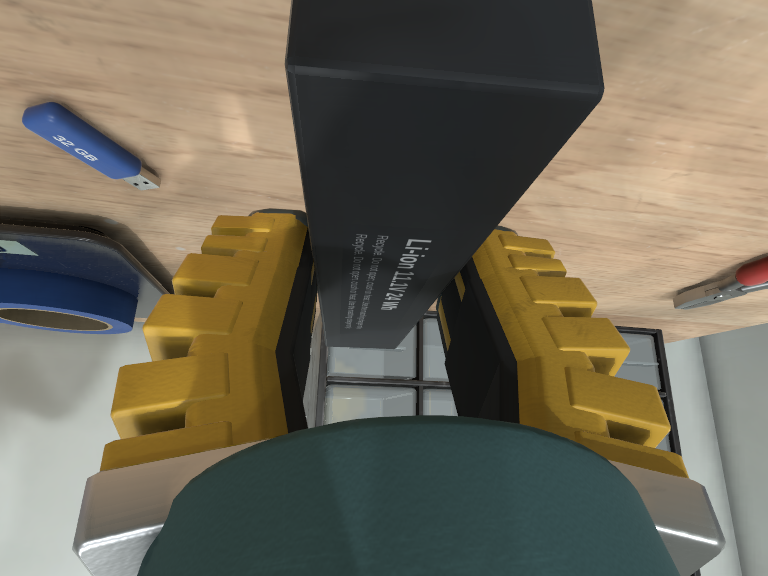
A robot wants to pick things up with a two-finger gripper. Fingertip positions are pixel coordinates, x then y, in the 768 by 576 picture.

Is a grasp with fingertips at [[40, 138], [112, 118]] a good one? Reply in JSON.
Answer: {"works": true}

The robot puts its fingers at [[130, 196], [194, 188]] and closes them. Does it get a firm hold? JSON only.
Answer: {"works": false, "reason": "misses"}

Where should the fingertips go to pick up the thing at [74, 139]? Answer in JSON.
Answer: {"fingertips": [[80, 168], [128, 118]]}

